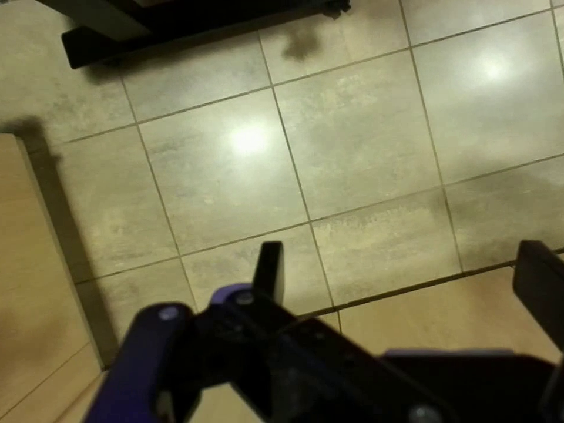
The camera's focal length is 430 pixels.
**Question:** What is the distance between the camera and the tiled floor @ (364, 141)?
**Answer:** approximately 107.3 cm

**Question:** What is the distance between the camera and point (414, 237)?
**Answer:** approximately 109.7 cm

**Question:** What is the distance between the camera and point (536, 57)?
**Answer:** approximately 101.3 cm

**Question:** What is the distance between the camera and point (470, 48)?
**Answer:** approximately 102.3 cm

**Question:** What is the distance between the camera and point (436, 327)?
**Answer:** approximately 80.0 cm

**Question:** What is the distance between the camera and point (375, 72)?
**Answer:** approximately 104.8 cm

